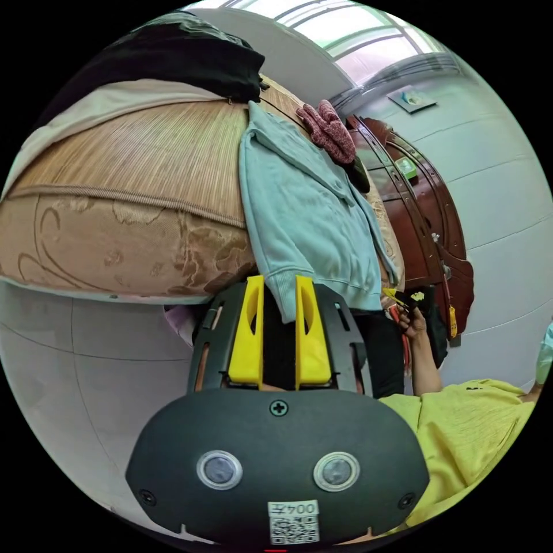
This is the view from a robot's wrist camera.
Prompt: what depth is the surface at <348, 248> at
(in cm)
Response: Roughly 46.7 centimetres from the viewpoint.

Prompt: What depth would a depth sensor at the camera report for the surface at <358, 299> (cm)?
Response: 51.3 centimetres or so.

Prompt: Which has the larger depth value, the surface at <326, 223> or the surface at <400, 271>?
Response: The farther one is the surface at <400, 271>.

Prompt: Can you tell me whether the surface at <375, 223> or the surface at <279, 179> is closer to the camera?
Response: The nearer one is the surface at <279, 179>.

Prompt: Tell me the distance from the viewpoint to the surface at <244, 146>. (in cm)
Response: Roughly 29.8 centimetres.

Prompt: Tell me how far it is between the surface at <348, 248> and the surface at <279, 179>. (in cm)
Response: approx 28.3 centimetres

